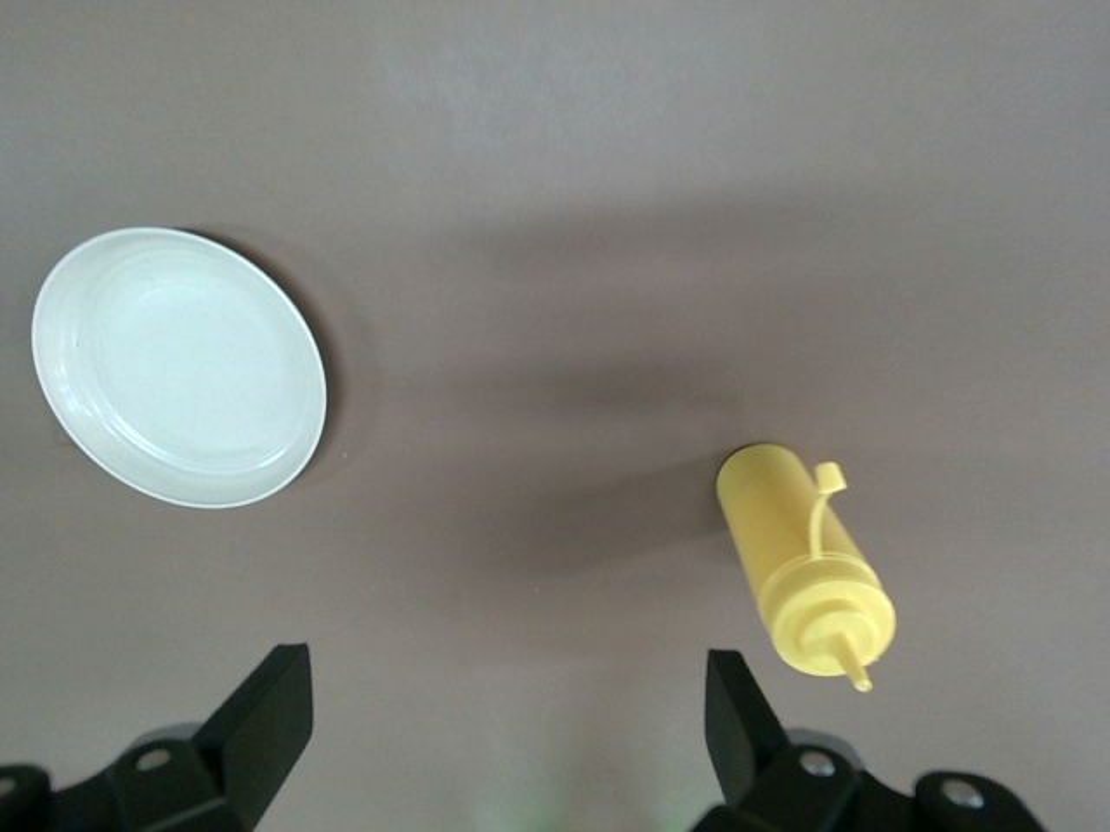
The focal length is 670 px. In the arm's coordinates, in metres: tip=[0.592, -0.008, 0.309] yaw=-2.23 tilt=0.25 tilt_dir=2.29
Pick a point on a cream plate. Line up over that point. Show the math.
Cream plate: pixel (179, 368)
Spot straight below the gripper: (559, 344)
Gap right in the image ≈ -0.267 m
Gap up in the image ≈ -0.016 m
Image right, in the arm's axes = (cos(yaw), sin(yaw)) = (cos(-2.23), sin(-2.23)) = (-0.612, -0.790)
Image up, in the arm's axes = (-sin(yaw), cos(yaw)) = (0.790, -0.612)
Move = gap right × image right + gap up × image up = -0.267 × (-0.612, -0.790) + (-0.016) × (0.790, -0.612) = (0.151, 0.221) m
Goal = tip + move = (0.592, -0.008) + (0.151, 0.221) = (0.743, 0.213) m
Distance to move = √(0.151² + 0.221²) = 0.268 m
Already lined up (within 0.02 m)? 0.268 ≥ 0.02, so no
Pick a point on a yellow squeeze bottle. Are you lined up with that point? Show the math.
Yellow squeeze bottle: pixel (802, 564)
Spot straight below the gripper: (559, 344)
Gap right in the image ≈ 0.130 m
Gap up in the image ≈ -0.080 m
Image right, in the arm's axes = (cos(yaw), sin(yaw)) = (cos(-2.23), sin(-2.23)) = (-0.612, -0.790)
Image up, in the arm's axes = (-sin(yaw), cos(yaw)) = (0.790, -0.612)
Move = gap right × image right + gap up × image up = 0.130 × (-0.612, -0.790) + (-0.080) × (0.790, -0.612) = (-0.143, -0.054) m
Goal = tip + move = (0.592, -0.008) + (-0.143, -0.054) = (0.449, -0.062) m
Distance to move = √((-0.143)² + (-0.054)²) = 0.153 m
Lined up (within 0.02 m)? 0.153 ≥ 0.02, so no
